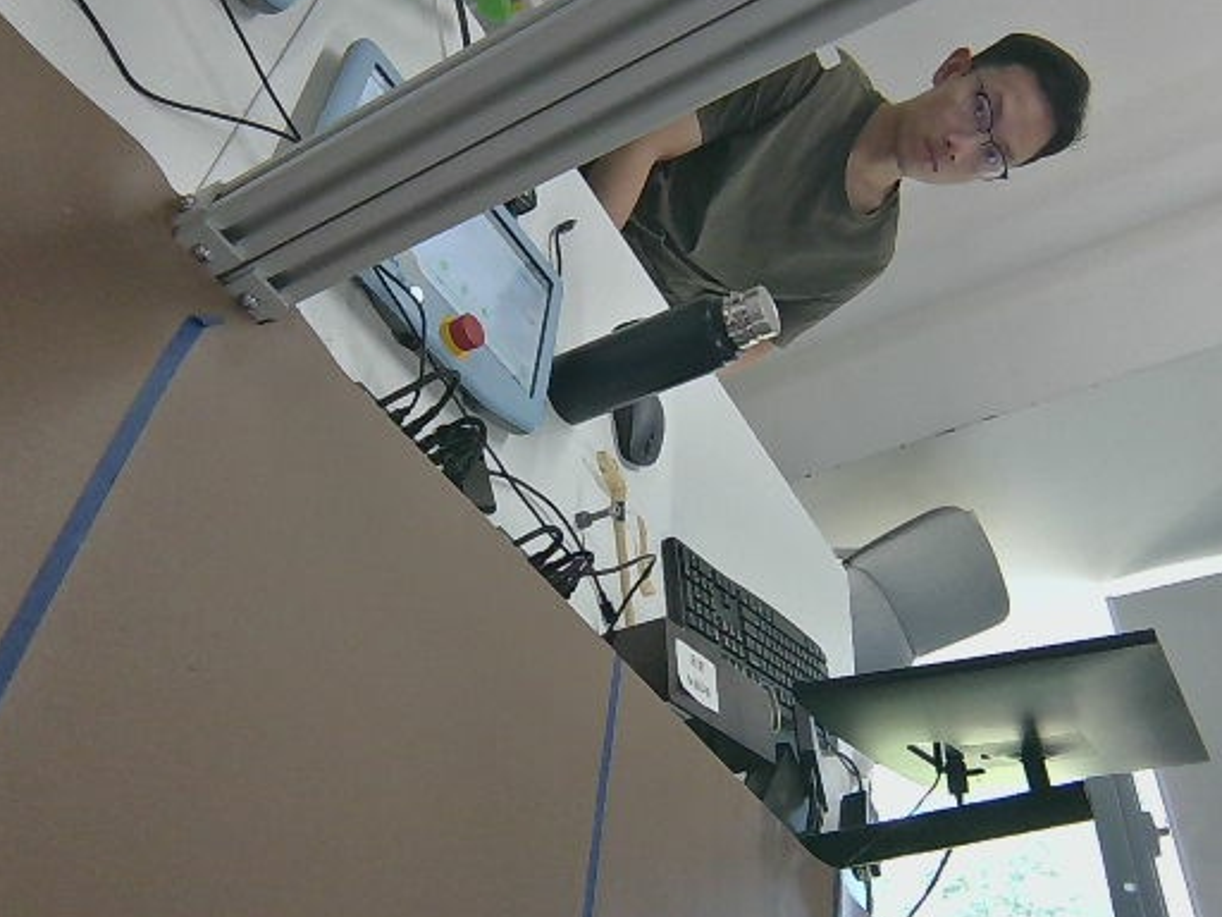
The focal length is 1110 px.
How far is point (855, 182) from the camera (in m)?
1.718
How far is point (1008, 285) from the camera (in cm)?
246.6
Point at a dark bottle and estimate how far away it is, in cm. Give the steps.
Location: (686, 342)
Endpoints: (649, 318), (674, 385)
Size in pixels = sqrt((674 - 649)**2 + (385 - 318)**2) = 72 px
Real size ~ 6.7 cm
Distance = focal length * real size / size in pixels = 1110 * 6.7 / 72 = 103.3 cm
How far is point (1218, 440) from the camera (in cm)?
230.0
